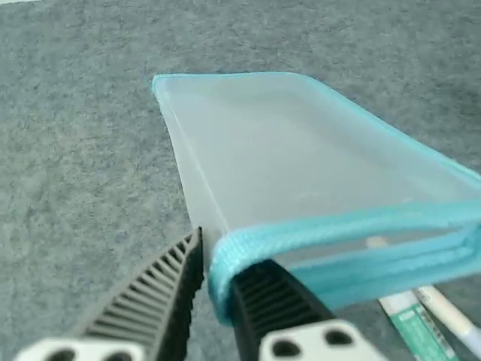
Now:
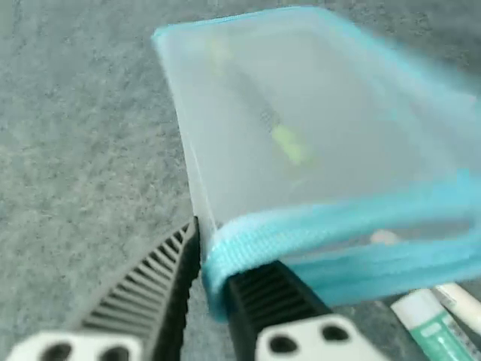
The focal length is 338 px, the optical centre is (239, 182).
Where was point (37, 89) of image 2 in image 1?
[105, 67]
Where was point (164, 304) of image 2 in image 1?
on the gripper
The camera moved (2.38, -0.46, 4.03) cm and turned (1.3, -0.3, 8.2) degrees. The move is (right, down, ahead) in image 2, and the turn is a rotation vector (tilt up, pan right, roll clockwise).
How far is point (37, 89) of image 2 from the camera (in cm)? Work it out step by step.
Match in image 1: (105, 67)
Lens distortion: small
With the camera's turn undone = (105, 67) rotated by (-1.3, 0.3, -8.2) degrees = (94, 96)
Shift in x = 94 - 37 = 57 px
Pixels from centre = 94 - 239 = -145 px
Depth = (focal length × move right - pixels from centre × move ahead) / shift = (338 × 2.38 - (-145) × 4.03) / 57 = (804.44 - (-584.35)) / 57 = 1388.79 / 57 = 24.4 cm
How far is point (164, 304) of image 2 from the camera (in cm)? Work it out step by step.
Match in image 1: it moves with the camera, so can't triangulate
Depth ≈ 8.5 cm
